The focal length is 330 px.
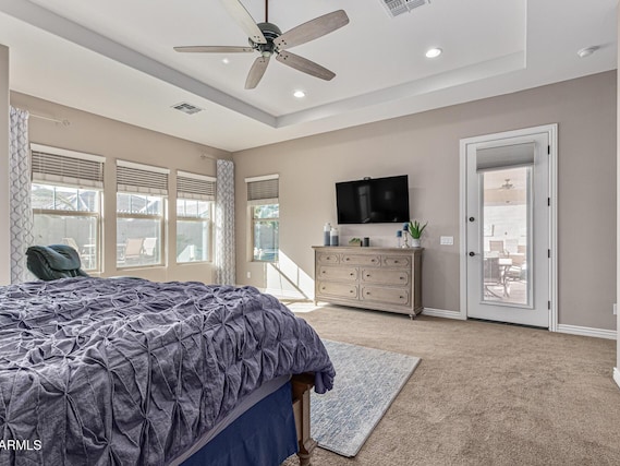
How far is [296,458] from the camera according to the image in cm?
175

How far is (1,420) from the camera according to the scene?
2.35ft

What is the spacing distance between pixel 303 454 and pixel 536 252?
3.60 m

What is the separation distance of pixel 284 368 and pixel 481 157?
12.8 ft

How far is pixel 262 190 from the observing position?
248 inches

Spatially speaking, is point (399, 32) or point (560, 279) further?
point (560, 279)

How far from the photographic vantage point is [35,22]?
8.95ft

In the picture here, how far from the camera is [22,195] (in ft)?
12.6

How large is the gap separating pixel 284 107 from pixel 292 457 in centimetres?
438

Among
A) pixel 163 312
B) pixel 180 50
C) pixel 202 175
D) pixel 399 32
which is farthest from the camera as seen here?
pixel 202 175

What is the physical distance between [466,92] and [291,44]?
8.20 ft

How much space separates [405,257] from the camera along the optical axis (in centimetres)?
439

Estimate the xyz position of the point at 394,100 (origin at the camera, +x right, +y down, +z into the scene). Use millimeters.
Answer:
(1089, -1686, 4214)

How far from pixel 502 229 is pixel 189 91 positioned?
4.15 metres

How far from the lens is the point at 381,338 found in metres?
3.61

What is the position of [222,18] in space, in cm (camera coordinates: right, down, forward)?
(-77, -189, 292)

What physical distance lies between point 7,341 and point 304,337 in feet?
3.62

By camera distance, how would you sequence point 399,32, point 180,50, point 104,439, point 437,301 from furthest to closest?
point 437,301 > point 399,32 > point 180,50 > point 104,439

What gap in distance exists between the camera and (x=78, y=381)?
2.77ft

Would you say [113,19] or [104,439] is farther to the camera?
[113,19]

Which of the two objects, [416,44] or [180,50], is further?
[416,44]

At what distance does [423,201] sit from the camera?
15.2 feet

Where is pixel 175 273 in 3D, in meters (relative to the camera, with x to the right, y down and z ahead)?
(-2.29, 0.69, 5.66)
